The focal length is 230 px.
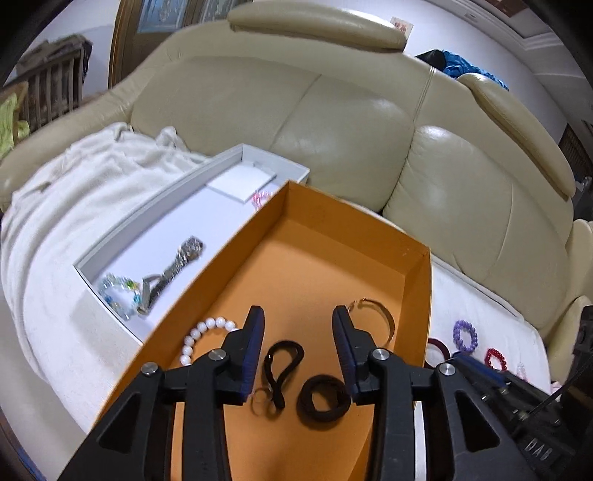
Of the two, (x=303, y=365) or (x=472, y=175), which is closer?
(x=303, y=365)

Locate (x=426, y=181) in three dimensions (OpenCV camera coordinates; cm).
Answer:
(24.7, -13.8, 36.4)

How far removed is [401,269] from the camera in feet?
0.94

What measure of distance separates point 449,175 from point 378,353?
1.381ft

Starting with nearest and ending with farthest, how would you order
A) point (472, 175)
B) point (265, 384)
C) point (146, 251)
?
point (265, 384)
point (146, 251)
point (472, 175)

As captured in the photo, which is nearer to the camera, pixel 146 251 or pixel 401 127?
pixel 146 251

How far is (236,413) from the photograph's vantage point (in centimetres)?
15.2

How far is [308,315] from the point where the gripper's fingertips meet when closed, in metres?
0.10

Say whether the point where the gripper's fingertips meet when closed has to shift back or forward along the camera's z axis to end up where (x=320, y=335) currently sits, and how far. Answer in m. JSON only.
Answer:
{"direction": "forward", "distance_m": 0.083}

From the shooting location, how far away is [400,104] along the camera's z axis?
0.41m

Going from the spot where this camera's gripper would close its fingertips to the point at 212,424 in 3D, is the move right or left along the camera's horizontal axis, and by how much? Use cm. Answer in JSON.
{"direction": "left", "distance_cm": 2.3}

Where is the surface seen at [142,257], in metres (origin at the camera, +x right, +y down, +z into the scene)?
(-0.176, 0.004, 0.219)

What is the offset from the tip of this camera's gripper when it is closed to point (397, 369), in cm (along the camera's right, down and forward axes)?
(3.8, 0.8, -6.0)

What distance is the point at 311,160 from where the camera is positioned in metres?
0.38

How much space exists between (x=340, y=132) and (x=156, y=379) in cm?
43.0

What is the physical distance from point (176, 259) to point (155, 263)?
0.091ft

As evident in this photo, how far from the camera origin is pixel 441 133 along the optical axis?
1.184 feet

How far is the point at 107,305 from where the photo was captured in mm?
151

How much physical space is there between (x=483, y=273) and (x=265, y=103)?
55.0 cm

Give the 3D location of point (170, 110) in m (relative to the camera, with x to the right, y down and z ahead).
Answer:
(-0.297, -0.340, 0.398)

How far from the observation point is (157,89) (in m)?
0.40

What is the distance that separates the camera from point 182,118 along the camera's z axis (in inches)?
15.55

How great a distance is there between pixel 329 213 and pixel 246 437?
0.858 feet

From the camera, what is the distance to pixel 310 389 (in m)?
0.17

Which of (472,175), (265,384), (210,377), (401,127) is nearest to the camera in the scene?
(210,377)

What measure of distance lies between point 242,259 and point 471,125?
1.974 feet
